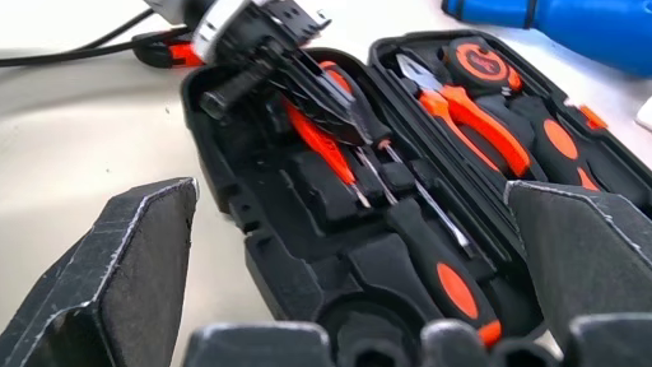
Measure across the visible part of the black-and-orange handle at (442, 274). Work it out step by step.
Actual size ≈ 2.3 cm
Edges: (426, 286), (461, 262)
Size in pixels = √((461 - 426)² + (286 - 262)²) = 42 px
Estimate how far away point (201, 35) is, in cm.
28.4
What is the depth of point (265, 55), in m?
0.286
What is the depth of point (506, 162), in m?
0.335
